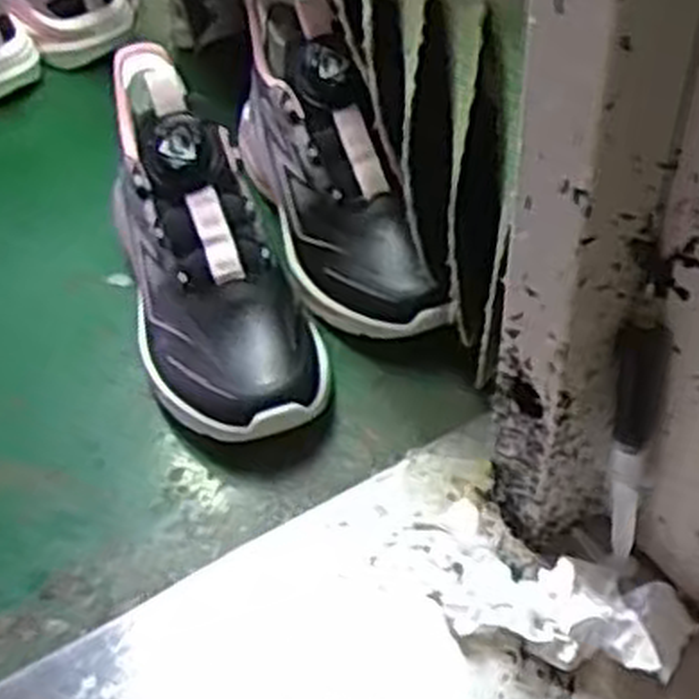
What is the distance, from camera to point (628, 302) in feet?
1.276

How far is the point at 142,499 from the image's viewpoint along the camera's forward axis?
1.818 ft

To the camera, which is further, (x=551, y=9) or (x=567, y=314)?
(x=567, y=314)

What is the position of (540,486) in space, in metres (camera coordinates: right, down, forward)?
(0.087, 0.063, 0.460)

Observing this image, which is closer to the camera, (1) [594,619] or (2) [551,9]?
(2) [551,9]

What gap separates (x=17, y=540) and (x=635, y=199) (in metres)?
0.358

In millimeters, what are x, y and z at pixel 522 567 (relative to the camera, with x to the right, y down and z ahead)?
(84, 106, 490)

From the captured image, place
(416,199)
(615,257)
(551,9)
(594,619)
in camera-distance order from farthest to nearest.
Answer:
(416,199) > (594,619) > (615,257) > (551,9)

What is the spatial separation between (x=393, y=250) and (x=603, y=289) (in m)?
0.242

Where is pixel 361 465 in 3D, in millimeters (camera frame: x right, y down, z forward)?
(7, 65, 577)

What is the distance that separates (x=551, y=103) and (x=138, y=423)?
34.2 centimetres

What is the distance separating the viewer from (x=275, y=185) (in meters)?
0.679

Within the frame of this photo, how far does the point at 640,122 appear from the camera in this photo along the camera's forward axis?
0.330m

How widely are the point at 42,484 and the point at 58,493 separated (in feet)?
0.035

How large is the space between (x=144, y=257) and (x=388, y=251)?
0.464 feet

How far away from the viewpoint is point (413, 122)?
0.518 m

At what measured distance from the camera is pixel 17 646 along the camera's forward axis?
0.505m

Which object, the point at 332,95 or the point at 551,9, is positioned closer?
the point at 551,9

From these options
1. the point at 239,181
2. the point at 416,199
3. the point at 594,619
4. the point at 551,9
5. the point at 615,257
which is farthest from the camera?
the point at 239,181

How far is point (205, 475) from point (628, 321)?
10.35 inches

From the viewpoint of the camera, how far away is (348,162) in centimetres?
62.0

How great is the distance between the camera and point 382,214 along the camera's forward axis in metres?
0.617

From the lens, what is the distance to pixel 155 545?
0.541m
